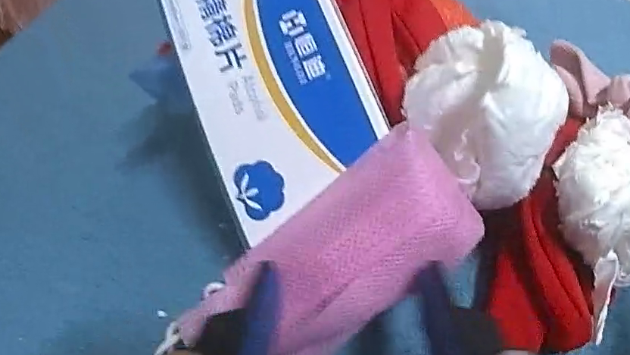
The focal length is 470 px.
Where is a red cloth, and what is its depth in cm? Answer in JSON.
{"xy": [541, 287], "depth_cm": 13.7}
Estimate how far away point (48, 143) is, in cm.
21.7
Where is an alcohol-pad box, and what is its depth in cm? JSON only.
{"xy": [289, 108], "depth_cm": 14.1}
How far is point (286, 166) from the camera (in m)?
0.141
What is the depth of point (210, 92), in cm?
14.6
